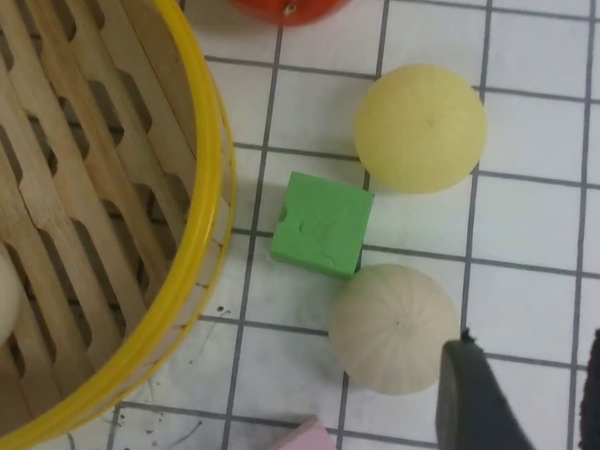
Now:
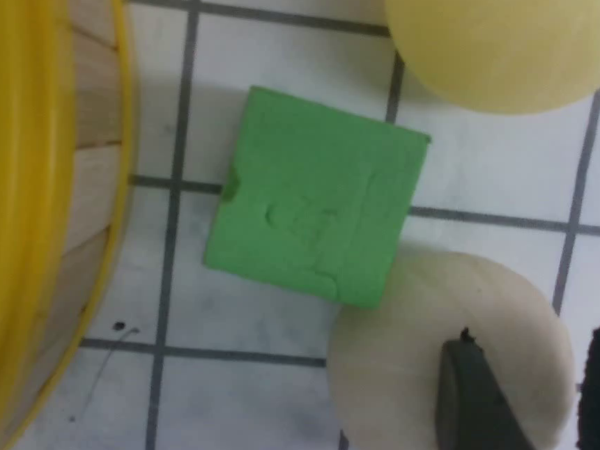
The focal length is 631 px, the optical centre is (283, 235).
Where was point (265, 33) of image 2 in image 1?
[300, 160]
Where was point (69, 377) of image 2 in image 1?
[191, 338]
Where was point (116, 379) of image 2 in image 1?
[216, 339]
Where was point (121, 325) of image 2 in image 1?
[221, 308]
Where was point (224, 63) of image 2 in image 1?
[280, 174]
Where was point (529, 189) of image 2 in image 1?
[441, 237]
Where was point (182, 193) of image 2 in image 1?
[256, 237]
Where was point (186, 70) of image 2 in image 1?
[260, 177]
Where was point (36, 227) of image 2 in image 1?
[210, 208]
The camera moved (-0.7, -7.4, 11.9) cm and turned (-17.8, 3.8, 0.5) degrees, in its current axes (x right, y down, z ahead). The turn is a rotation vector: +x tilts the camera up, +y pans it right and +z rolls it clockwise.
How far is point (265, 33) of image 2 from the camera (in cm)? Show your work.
Match in image 1: (300, 160)
Lens distortion: small
Corrected for the turn = (300, 160) rotated by (17.8, -3.8, -0.5) degrees = (256, -54)
Shift in y = -54 - 33 = -87 px
Pixels from centre = -54 - 235 = -289 px
Depth = (focal length * move down - pixels from centre * move ahead) / shift = (631 * (-7.4) - (-289) * 11.9) / (-87) = (-4669.4 - (-3439.1)) / (-87) = -1230.3 / (-87) = 14.1 cm
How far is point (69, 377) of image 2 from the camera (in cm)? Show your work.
Match in image 1: (191, 338)
Lens distortion: small
Corrected for the turn = (191, 338) rotated by (17.8, -3.8, -0.5) degrees = (148, 141)
Shift in y = 141 - 377 = -236 px
Pixels from centre = 141 - 235 = -94 px
Depth = (focal length * move down - pixels from centre * move ahead) / shift = (631 * (-7.4) - (-94) * 11.9) / (-236) = (-4669.4 - (-1118.6)) / (-236) = -3550.8 / (-236) = 15.0 cm
